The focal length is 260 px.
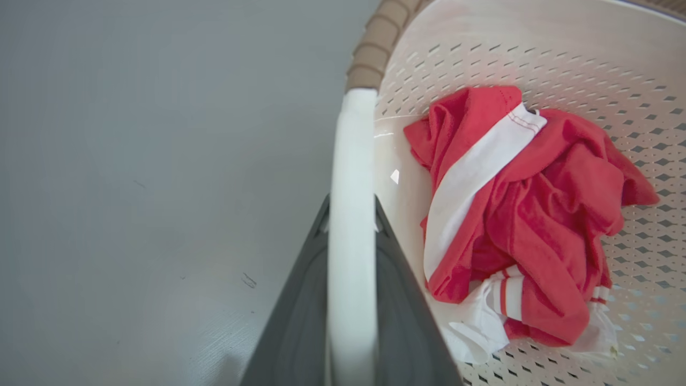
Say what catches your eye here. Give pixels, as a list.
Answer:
- white bar (351,161)

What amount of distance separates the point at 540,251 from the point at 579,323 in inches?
2.31

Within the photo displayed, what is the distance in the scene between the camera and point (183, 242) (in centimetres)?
29.0

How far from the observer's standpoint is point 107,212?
0.31 metres

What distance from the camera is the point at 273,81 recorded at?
1.018ft

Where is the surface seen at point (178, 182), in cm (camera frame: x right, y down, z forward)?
(-19.6, -0.3, 31.0)

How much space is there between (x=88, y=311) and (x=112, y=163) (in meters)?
0.17

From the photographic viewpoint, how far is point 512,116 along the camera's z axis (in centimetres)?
17.4

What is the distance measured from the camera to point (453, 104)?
0.602 ft

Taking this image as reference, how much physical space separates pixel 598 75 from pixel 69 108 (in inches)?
21.56

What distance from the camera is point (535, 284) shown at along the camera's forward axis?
0.525 ft

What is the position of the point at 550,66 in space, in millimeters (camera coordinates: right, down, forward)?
(141, -80, 170)

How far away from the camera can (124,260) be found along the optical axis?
11.30 inches

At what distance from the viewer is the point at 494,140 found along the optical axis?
0.550ft

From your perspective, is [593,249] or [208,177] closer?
[593,249]

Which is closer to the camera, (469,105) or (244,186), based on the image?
(469,105)

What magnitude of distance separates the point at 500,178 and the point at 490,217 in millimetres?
28
